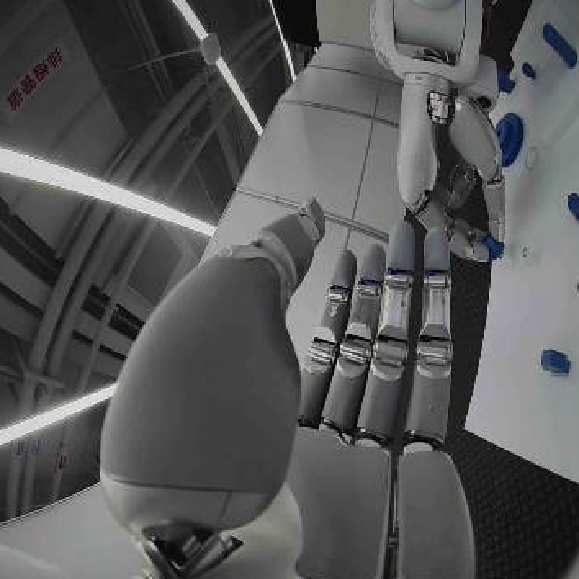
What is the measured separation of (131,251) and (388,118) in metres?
2.331

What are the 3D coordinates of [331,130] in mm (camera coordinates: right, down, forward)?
(314, -937, 1478)

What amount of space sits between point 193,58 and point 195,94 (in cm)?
39.0

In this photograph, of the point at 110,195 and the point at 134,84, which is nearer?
the point at 110,195

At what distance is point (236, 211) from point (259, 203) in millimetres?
151

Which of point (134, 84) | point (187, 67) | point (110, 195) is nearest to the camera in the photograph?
point (110, 195)

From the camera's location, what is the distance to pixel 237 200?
1380 millimetres

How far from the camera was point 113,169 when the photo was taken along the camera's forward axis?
56.53 inches

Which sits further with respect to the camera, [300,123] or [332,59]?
[332,59]

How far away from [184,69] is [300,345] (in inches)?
98.65

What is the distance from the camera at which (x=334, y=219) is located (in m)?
1.219

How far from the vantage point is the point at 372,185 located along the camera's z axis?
1.262m

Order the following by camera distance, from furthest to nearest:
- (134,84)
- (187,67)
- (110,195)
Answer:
(187,67) → (134,84) → (110,195)

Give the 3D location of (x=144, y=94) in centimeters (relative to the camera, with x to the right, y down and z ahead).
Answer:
(-136.1, -153.0, 156.2)

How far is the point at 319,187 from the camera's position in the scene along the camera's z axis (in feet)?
4.298

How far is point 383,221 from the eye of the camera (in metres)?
1.179

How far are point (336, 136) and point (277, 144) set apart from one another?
1.400ft

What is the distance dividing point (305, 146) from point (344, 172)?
34.4 centimetres

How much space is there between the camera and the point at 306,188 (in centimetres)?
132.2

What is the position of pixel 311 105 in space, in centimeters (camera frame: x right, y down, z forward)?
(19.7, -122.9, 163.2)

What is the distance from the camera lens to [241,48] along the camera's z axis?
211.3cm

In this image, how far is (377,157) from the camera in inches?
52.46

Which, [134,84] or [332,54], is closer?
[134,84]
